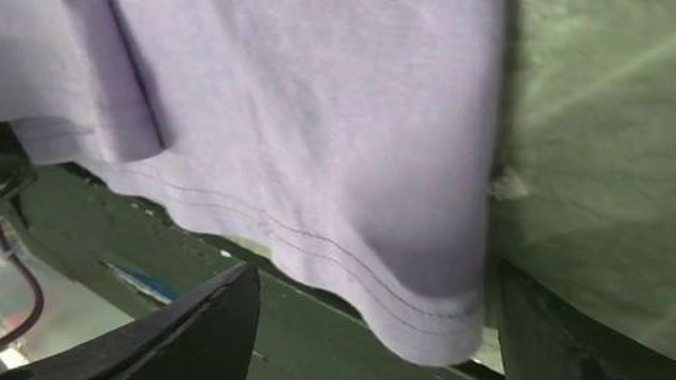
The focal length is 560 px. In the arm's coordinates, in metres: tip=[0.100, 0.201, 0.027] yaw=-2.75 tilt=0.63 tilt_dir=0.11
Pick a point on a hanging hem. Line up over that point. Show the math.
Hanging hem: at (428, 317)
Where the gripper would land: (392, 260)
Error right in the image ≈ 0.013 m
Error up in the image ≈ -0.012 m
Image right, in the arm's axes = (cos(yaw), sin(yaw)) = (cos(-2.75), sin(-2.75)) = (-0.924, -0.382)
Image up, in the arm's axes = (-sin(yaw), cos(yaw)) = (0.382, -0.924)
Move = error right * image right + error up * image up = 0.013 * (-0.924, -0.382) + (-0.012) * (0.382, -0.924) = (-0.017, 0.006) m
New position = tip + move = (0.100, 0.201) + (-0.017, 0.006) = (0.083, 0.207) m
Length of the move = sqrt((-0.017)^2 + 0.006^2) = 0.018 m
Lined up to begin with (within 0.02 m)? 0.018 < 0.02, so yes
